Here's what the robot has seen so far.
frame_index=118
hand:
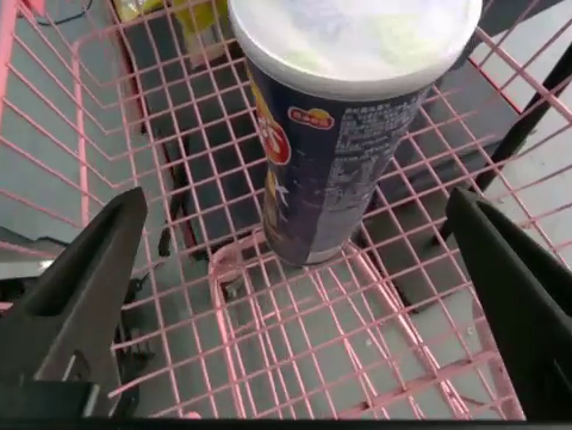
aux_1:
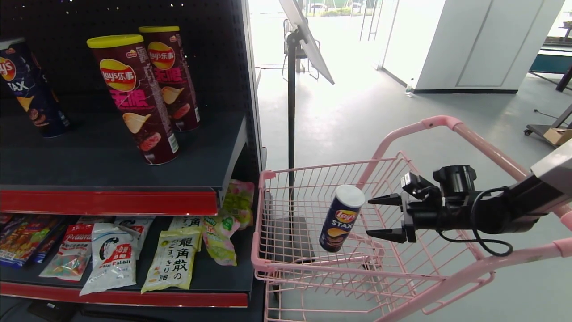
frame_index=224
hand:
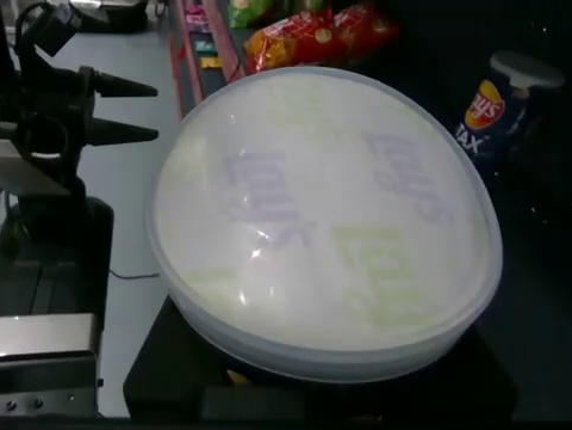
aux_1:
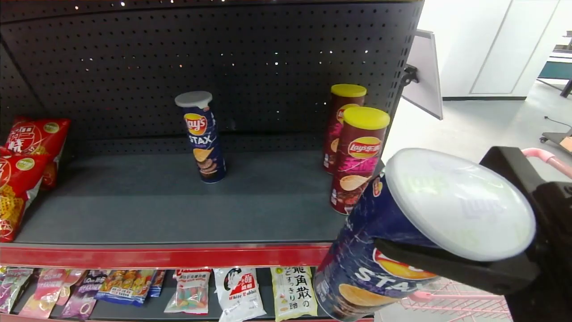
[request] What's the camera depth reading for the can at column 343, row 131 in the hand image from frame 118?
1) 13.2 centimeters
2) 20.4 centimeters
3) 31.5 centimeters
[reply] 1
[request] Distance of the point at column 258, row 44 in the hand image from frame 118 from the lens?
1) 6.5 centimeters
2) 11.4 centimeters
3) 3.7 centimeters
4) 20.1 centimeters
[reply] 2
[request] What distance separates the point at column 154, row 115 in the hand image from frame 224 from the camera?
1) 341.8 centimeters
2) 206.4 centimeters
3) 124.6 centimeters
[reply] 2
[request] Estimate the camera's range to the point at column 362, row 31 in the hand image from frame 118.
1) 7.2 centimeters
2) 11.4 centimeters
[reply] 2
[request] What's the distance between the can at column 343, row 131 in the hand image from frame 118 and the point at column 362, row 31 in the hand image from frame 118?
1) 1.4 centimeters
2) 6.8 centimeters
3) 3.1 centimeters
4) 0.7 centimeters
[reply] 3
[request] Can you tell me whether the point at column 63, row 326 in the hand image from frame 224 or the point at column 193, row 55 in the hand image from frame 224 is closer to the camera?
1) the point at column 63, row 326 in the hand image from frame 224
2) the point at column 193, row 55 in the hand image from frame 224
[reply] 1
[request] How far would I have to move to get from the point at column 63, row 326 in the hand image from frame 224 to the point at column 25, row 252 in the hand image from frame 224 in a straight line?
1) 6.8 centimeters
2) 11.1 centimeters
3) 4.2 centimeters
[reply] 2
